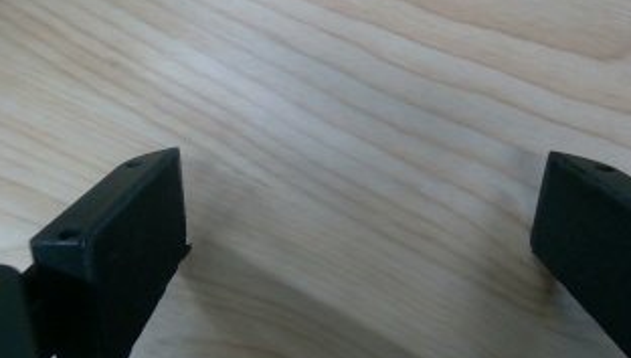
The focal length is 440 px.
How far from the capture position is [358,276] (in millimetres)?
101

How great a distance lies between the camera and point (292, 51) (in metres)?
0.121

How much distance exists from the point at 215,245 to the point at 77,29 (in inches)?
3.14

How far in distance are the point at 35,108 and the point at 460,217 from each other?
116mm

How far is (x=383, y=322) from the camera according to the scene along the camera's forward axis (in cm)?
9.7

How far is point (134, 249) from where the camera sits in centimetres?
7.0

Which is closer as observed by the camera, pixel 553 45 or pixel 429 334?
pixel 429 334

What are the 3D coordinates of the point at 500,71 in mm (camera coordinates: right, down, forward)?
(50, -29, 117)

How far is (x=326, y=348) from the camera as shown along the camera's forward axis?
0.315 ft

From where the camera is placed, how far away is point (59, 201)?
0.360 feet

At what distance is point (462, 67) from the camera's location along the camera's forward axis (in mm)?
117

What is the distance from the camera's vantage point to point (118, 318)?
0.215 ft

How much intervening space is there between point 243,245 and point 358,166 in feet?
0.111

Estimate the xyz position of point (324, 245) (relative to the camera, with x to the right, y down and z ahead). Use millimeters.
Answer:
(2, 15, 103)

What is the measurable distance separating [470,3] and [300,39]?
0.166ft

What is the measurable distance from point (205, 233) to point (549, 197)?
2.95 inches

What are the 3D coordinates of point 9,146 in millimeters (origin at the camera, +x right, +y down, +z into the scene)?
(-81, -9, 116)

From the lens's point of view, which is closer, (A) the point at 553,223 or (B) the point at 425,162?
(A) the point at 553,223

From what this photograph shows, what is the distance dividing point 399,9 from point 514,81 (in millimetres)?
38

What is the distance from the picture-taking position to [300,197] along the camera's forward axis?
10.8 centimetres
